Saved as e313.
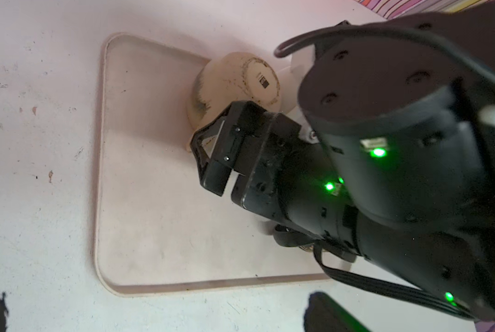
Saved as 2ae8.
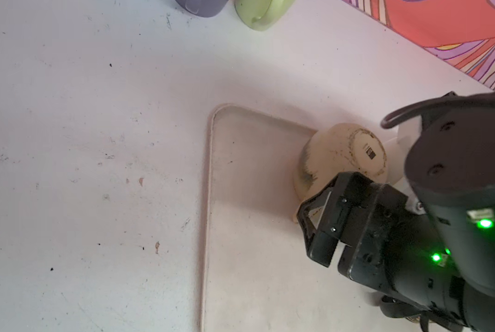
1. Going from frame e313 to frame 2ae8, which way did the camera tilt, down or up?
up
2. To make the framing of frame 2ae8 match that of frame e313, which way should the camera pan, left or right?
right
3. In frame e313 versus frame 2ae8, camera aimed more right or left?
right
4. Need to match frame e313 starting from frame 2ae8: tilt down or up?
down
